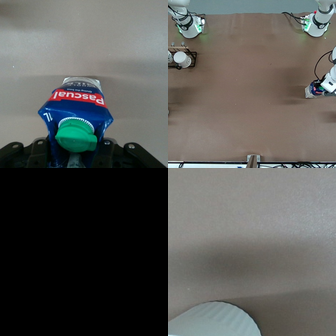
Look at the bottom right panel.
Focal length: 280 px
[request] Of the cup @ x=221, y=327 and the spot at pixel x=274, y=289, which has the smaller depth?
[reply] the cup @ x=221, y=327
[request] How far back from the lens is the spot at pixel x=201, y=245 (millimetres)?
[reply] 231 millimetres
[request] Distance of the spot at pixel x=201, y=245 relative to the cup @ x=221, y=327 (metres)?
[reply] 0.081 metres
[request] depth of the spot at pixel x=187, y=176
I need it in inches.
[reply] 9.1 inches
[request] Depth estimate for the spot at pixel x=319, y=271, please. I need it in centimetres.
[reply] 21.8 centimetres
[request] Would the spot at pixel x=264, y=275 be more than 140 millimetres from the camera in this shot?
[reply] yes
